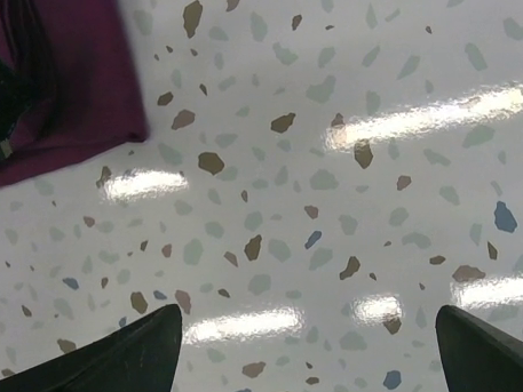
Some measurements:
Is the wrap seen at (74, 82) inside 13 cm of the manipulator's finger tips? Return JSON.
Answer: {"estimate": false}
